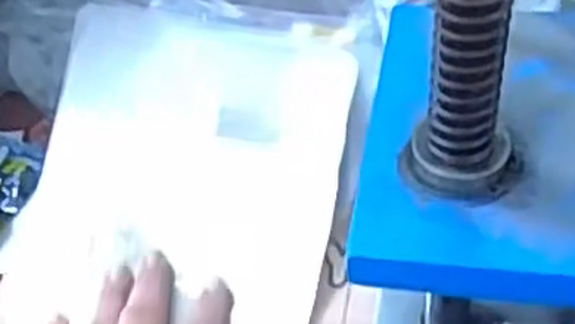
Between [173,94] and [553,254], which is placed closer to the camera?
[553,254]

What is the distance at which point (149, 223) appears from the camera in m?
0.575

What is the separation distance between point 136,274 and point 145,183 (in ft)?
0.219

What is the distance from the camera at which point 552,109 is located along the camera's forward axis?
29.9 centimetres

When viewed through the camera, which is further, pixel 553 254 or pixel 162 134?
pixel 162 134

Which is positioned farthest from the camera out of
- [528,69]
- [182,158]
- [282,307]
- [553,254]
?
[182,158]

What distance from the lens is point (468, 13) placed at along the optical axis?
239 mm

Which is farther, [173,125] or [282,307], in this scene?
[173,125]

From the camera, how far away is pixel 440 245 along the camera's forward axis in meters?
0.262

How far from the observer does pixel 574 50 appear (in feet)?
1.046

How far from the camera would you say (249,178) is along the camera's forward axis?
577 millimetres

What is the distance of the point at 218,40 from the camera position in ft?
2.011

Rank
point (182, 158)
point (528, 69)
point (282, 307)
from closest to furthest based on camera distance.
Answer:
point (528, 69), point (282, 307), point (182, 158)

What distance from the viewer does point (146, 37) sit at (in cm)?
61.8

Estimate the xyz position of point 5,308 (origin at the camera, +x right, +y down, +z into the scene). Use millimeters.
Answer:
(-164, 85, 550)

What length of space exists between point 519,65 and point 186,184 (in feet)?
1.004

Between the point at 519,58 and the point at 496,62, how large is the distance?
64 millimetres

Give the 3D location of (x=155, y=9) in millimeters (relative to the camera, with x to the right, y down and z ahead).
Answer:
(-86, -99, 620)

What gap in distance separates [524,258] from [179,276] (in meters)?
0.323

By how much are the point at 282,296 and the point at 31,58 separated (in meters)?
0.252

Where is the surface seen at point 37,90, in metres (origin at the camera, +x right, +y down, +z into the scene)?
(-0.169, -0.048, 0.642)

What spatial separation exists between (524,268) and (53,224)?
0.381m

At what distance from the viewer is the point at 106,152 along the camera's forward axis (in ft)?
1.947
